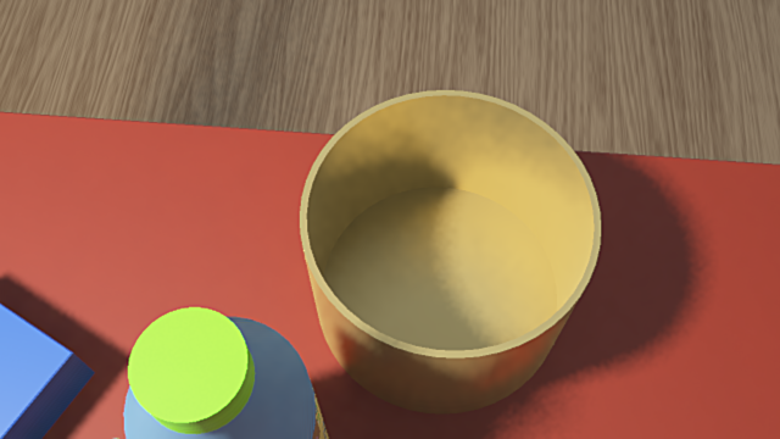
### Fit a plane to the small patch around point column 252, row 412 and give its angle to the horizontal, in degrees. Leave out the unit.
61

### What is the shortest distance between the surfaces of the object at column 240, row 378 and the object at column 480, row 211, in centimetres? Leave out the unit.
2.2

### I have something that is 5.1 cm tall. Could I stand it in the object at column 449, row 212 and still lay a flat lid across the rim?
yes

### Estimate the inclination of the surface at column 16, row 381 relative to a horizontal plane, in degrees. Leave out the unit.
0

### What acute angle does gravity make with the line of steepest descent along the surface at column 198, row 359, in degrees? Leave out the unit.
90

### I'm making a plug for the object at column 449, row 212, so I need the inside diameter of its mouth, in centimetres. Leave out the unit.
10.3

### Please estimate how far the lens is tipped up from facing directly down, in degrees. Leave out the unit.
27

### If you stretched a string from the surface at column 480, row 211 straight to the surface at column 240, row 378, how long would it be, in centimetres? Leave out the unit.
19.2

